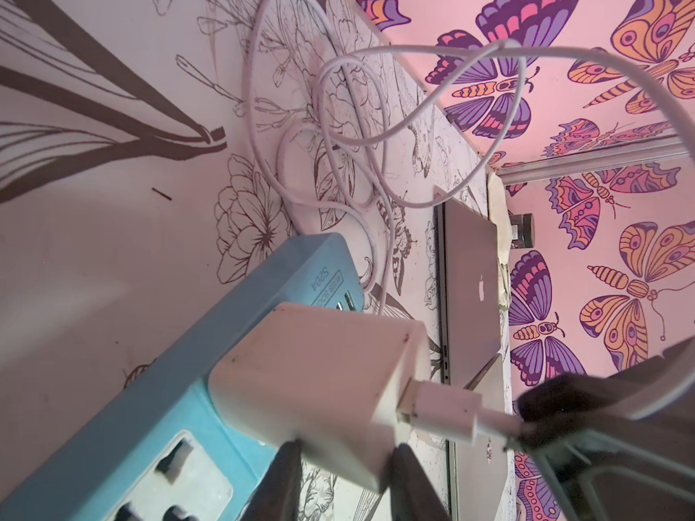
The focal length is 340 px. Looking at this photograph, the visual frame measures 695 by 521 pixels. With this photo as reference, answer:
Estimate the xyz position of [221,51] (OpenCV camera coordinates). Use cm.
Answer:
(-5.8, -9.0, 15.9)

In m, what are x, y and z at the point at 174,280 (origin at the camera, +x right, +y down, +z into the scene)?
(-0.068, 0.008, 0.133)

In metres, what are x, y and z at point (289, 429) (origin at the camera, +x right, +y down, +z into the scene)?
(-0.016, 0.043, 0.091)

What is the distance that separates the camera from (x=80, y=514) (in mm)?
79

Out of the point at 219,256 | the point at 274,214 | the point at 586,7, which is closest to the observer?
the point at 219,256

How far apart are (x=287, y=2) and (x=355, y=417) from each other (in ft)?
0.70

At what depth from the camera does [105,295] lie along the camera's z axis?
4.46 inches

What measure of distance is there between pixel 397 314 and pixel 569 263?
25.50 inches

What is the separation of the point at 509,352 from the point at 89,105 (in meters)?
0.89

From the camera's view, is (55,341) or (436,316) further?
(436,316)

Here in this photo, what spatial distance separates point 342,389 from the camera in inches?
3.49

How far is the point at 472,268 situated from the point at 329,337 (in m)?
0.40

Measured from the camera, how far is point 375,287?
10.54 inches

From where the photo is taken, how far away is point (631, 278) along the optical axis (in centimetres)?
69.9

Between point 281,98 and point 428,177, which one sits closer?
point 281,98

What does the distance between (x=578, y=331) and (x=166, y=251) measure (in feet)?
2.81

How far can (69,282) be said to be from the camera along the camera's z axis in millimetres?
105

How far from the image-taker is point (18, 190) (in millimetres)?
97

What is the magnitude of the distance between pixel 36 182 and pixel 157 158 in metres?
0.04

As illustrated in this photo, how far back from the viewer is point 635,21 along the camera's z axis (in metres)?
0.36

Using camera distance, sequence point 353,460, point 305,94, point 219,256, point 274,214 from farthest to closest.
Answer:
point 305,94 > point 274,214 > point 219,256 > point 353,460

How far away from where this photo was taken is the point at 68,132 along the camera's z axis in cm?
10.8

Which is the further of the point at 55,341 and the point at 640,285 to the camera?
the point at 640,285
